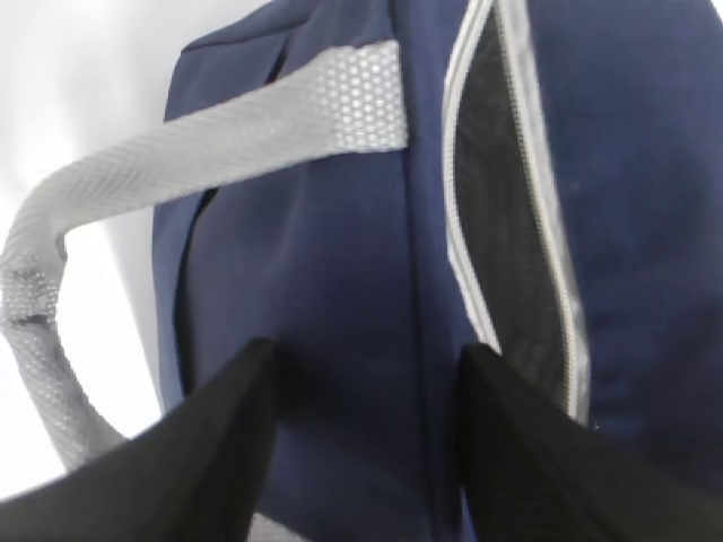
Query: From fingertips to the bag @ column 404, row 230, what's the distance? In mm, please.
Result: 44 millimeters.
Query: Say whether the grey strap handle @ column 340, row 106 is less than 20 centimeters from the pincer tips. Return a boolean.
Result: True
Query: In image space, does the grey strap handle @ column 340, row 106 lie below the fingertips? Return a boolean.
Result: False.
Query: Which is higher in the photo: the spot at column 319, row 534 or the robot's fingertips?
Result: The robot's fingertips.
